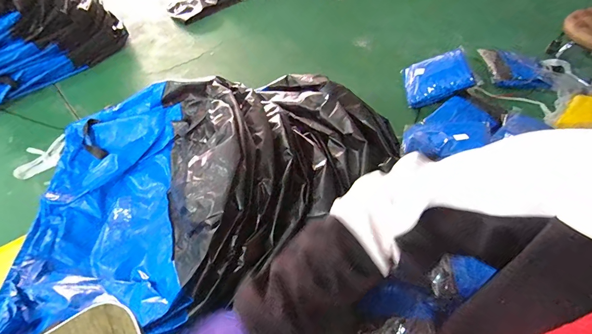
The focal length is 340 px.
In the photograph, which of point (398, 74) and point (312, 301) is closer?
point (312, 301)

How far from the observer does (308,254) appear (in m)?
0.360

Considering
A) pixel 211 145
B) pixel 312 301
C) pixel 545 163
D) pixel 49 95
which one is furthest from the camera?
pixel 49 95

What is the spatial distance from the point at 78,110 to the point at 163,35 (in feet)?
2.095

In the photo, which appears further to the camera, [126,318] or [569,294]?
[126,318]

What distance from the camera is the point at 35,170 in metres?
1.285

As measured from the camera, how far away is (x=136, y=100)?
1.050 m

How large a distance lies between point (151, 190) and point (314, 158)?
47.6 centimetres

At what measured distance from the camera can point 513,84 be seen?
1.688 meters

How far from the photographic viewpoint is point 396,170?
390 millimetres

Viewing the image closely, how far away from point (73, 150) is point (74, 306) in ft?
1.718

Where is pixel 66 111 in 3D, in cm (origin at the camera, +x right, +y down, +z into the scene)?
(-103.1, -25.0, 153.3)

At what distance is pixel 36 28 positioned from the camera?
147.3cm

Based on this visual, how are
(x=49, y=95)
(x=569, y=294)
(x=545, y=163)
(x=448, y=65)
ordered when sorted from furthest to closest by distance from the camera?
(x=49, y=95)
(x=448, y=65)
(x=545, y=163)
(x=569, y=294)

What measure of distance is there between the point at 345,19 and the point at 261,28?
1.675 feet

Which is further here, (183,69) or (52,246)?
(183,69)

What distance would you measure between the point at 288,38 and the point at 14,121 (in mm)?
1393

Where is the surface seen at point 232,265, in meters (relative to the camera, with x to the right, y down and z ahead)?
(-0.130, 0.201, 0.696)

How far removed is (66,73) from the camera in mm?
1608

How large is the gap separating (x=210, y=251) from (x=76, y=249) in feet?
1.572

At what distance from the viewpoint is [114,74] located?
1.697m

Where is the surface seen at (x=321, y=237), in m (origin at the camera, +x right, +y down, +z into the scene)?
(0.027, 0.076, 0.367)

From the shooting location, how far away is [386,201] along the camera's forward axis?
1.200 feet
